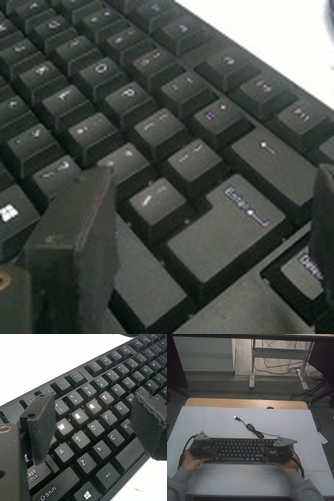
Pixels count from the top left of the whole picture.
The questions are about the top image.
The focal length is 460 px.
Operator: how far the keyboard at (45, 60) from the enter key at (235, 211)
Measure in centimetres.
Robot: 10.3
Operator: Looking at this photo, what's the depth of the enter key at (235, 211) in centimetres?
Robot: 13.9
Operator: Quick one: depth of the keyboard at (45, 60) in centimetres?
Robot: 19.0
